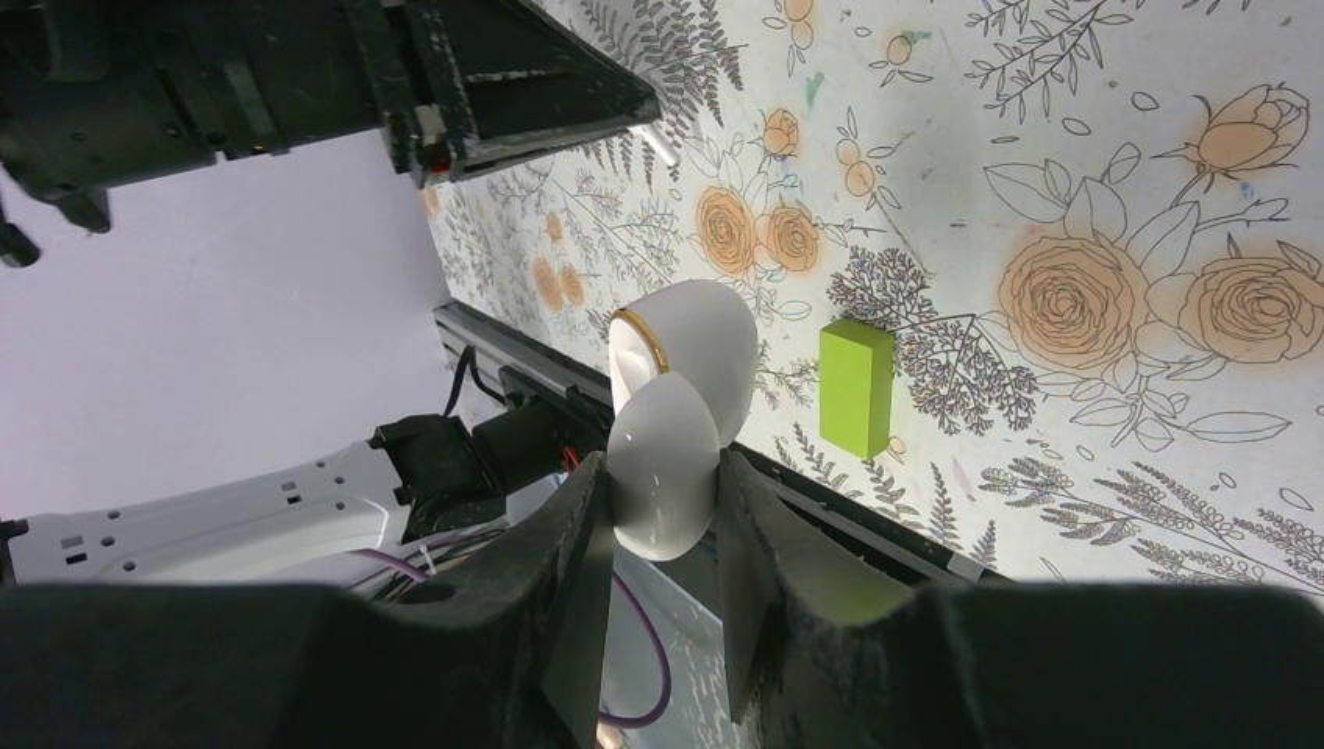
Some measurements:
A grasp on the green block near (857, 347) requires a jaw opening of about 27 millimetres.
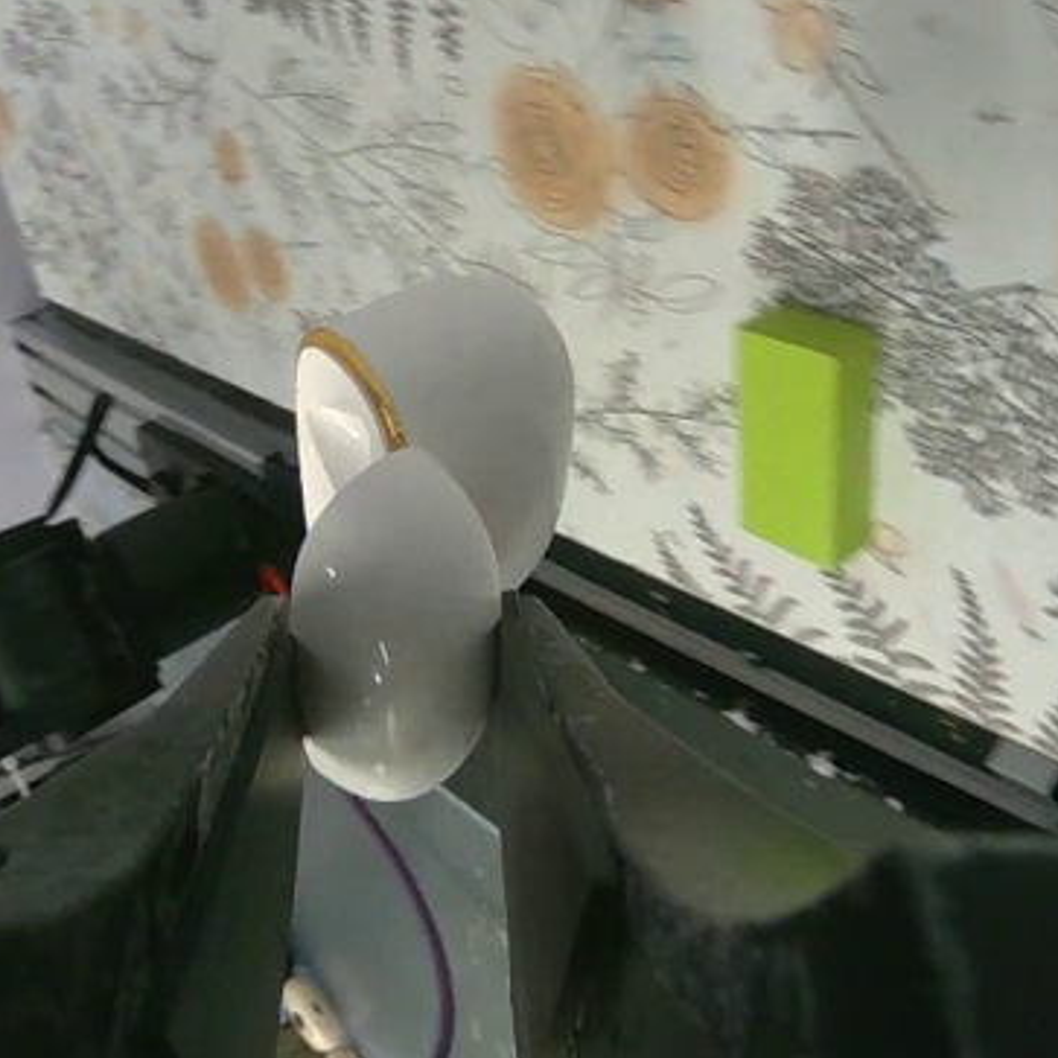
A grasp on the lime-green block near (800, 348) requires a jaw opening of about 26 millimetres.
